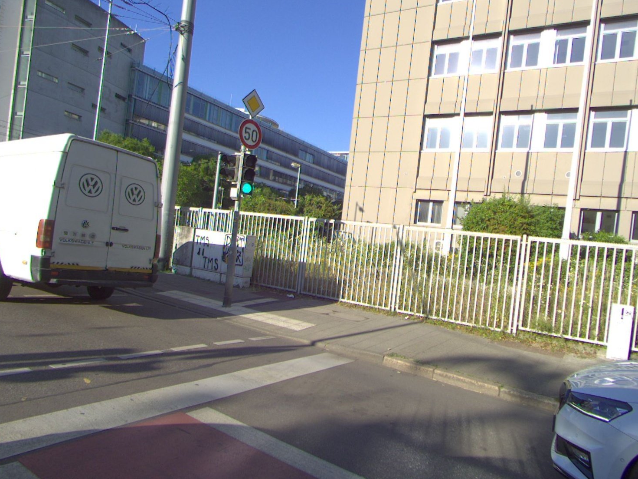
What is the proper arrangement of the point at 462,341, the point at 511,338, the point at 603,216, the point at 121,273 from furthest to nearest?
the point at 603,216 → the point at 511,338 → the point at 462,341 → the point at 121,273

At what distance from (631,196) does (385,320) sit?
1926 centimetres

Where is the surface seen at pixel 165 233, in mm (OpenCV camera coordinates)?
(-2626, -88, 7600)

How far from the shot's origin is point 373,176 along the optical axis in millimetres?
29072

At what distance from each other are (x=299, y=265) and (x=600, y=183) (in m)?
19.0

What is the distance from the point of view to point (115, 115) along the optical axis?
189 feet

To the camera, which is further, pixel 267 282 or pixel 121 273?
pixel 267 282

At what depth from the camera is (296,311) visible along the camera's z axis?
9.11m

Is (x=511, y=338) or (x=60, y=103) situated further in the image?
(x=60, y=103)

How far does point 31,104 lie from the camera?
158 ft

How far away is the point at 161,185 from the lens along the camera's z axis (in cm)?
754

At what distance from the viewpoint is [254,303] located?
947cm

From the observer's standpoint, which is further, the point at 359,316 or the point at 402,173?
the point at 402,173

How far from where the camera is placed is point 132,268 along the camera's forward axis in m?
7.09

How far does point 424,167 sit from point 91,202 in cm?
2333

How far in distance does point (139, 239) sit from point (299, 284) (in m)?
4.70

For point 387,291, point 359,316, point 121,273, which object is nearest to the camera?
point 121,273

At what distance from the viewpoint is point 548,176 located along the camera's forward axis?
76.0 ft

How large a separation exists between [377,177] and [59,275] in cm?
2433

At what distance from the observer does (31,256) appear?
6.32 m

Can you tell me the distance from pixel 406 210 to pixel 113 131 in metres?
45.3

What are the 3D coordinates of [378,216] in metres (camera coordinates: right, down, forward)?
(4.06, -1.49, 28.68)

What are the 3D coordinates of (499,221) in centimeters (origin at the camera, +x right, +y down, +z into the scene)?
(541, -51, 1248)
